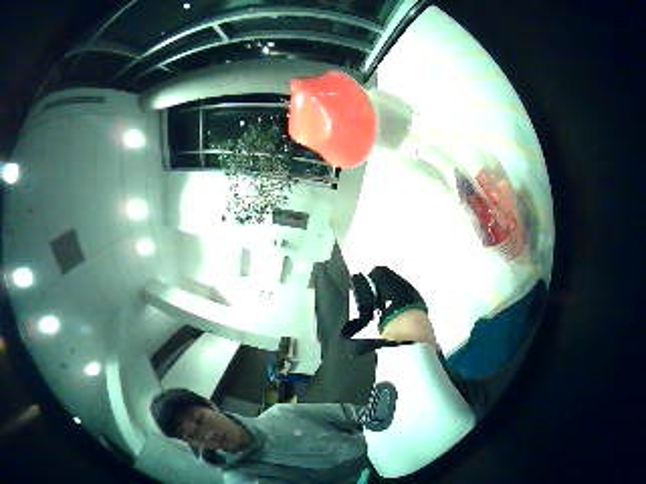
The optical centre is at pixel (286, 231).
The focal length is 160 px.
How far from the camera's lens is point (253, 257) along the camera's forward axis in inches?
150.34

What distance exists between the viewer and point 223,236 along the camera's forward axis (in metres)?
3.67

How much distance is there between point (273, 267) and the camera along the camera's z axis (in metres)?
3.89

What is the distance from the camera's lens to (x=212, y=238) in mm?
3700
